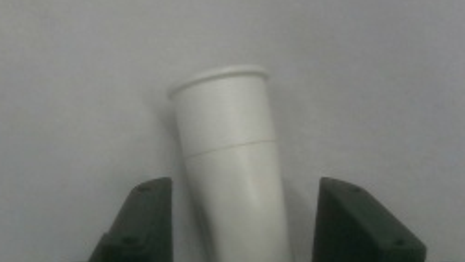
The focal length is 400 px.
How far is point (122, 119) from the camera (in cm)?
12.2
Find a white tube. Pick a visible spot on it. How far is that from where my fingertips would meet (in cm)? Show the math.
Where the fingertips would meet: pixel (239, 204), depth ~ 11.2 cm
White tube: pixel (220, 100), depth ~ 9.7 cm
Forward = object depth - fingertip depth = 9.7 - 11.2 = -1.5 cm
Right of the fingertips ~ -0.6 cm
Down from the fingertips ~ -2.6 cm
Total distance = sqrt(forward**2 + right**2 + down**2) = sqrt((-1.5)**2 + (-0.6)**2 + (-2.6)**2) = 3.1 cm
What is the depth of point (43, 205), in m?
0.120
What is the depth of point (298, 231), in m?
0.124
